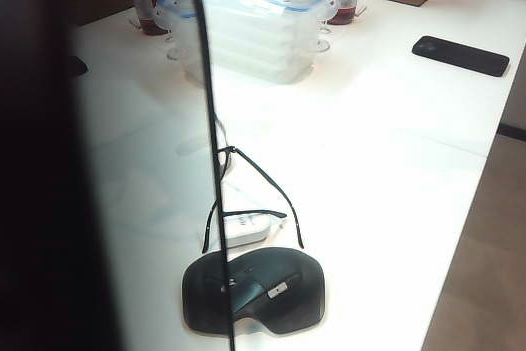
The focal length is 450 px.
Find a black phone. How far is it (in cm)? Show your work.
Pixel: (486, 62)
Endpoints: (415, 43), (505, 67)
Size in the image = √((505 − 415)² + (67 − 43)²) = 93 px
True size ≈ 16.5 cm
Distance from the camera = focal length × true size / size in the image = 450 × 16.5 / 93 = 79.8 cm
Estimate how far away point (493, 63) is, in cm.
83.1
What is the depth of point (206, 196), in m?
0.51
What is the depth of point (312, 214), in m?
0.50
